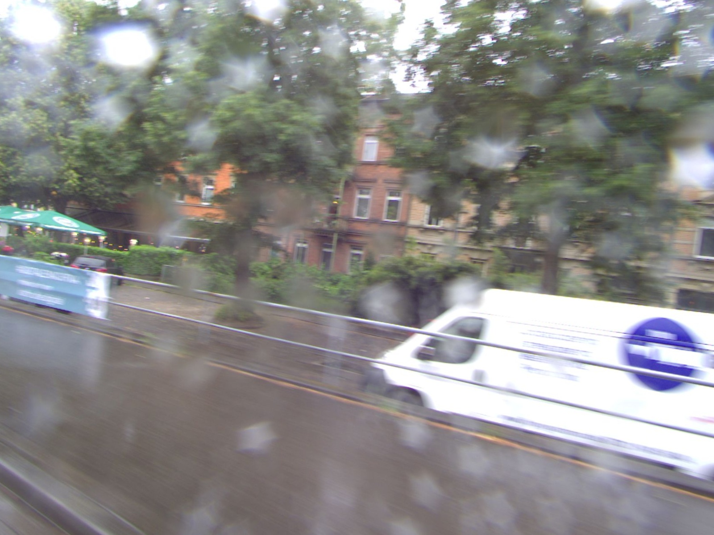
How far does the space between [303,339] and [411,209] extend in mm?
14372

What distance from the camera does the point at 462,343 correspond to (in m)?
6.49

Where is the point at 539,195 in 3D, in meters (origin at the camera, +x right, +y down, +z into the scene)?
(3.60, -1.37, 8.79)

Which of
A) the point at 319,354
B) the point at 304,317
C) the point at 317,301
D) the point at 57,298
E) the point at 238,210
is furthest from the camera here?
the point at 317,301

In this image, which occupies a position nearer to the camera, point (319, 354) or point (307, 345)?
point (319, 354)

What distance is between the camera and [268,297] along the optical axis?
22841mm

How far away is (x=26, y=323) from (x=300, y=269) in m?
20.5

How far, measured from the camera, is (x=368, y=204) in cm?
2954

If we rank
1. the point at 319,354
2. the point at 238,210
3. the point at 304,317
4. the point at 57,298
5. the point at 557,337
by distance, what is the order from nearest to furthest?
the point at 557,337, the point at 57,298, the point at 238,210, the point at 319,354, the point at 304,317

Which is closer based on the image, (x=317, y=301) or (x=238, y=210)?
(x=238, y=210)

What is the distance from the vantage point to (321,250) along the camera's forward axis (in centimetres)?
2995

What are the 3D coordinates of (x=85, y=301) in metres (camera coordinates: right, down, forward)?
(-4.39, 0.53, 7.03)

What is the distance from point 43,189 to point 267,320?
23.4 m

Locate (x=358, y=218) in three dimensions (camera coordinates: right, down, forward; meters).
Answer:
(0.10, -3.07, 28.98)

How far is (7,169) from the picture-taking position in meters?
27.2

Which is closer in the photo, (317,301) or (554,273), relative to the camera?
(554,273)

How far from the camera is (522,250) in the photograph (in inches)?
924

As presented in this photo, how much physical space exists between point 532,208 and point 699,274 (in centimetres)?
1755

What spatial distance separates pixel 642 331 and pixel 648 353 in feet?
0.87

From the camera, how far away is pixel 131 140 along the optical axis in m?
12.5

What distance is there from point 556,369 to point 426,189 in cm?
666

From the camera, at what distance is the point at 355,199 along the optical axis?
95.4ft

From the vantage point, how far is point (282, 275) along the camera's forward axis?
24362 mm
